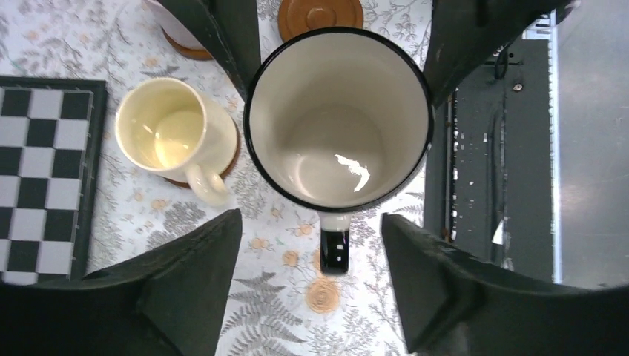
Listing them left to right as the camera sees them, which should I name first, the white mug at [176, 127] or the white dark-rimmed cup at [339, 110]? -> The white mug.
Tracing a straight line with your finger from the white mug toward the white dark-rimmed cup, do you move right or left? -> Right.
If the camera faces along -z, as in OpenGL, which would have the larger z coordinate, the white mug or the white dark-rimmed cup? -> The white dark-rimmed cup.
If this scene were split into depth-ordered layers for compositing, would the layer for the white mug sit above the layer for the white dark-rimmed cup? -> No.
